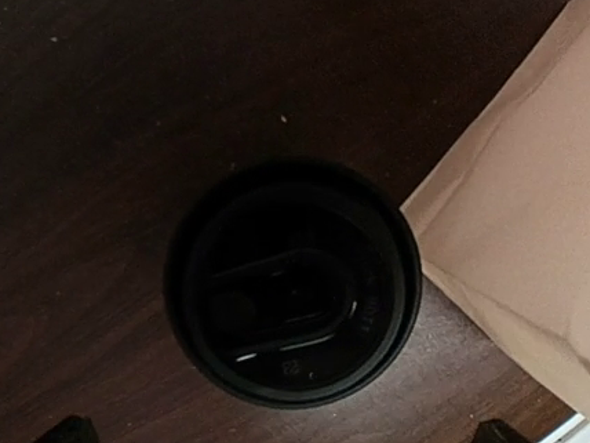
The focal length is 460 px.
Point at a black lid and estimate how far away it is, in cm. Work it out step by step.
Pixel: (292, 269)
Opposite edges: (166, 283), (419, 283)
Size in pixels = 419 - 166 = 253 px
Actual size: about 8.5 cm
Depth = focal length * actual size / size in pixels = 460 * 8.5 / 253 = 15.5 cm
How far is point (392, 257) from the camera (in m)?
0.146
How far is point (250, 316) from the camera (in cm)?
14.4
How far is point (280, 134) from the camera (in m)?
0.259
